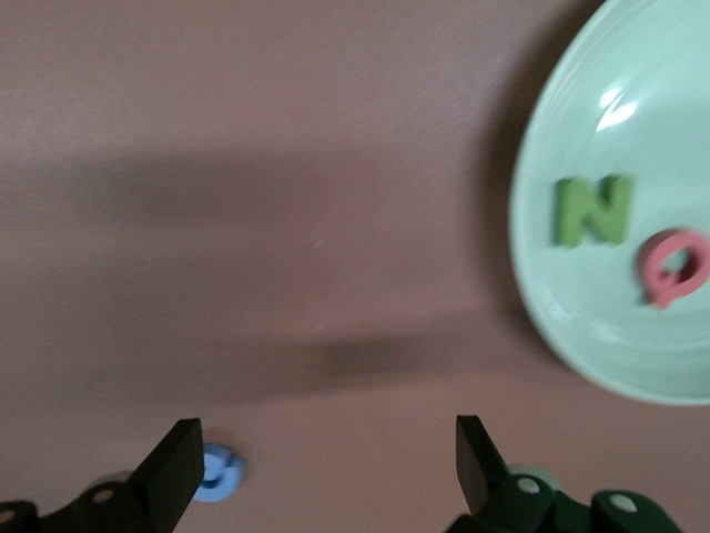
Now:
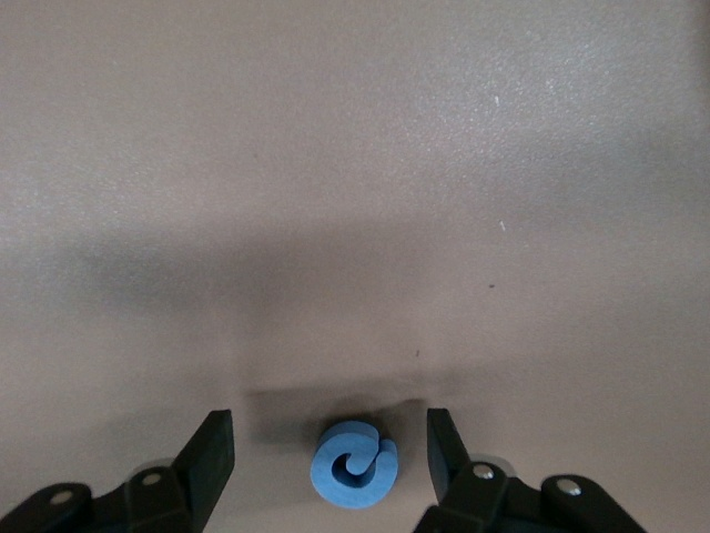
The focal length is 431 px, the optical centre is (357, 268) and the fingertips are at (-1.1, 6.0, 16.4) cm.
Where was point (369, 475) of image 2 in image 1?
[221, 481]
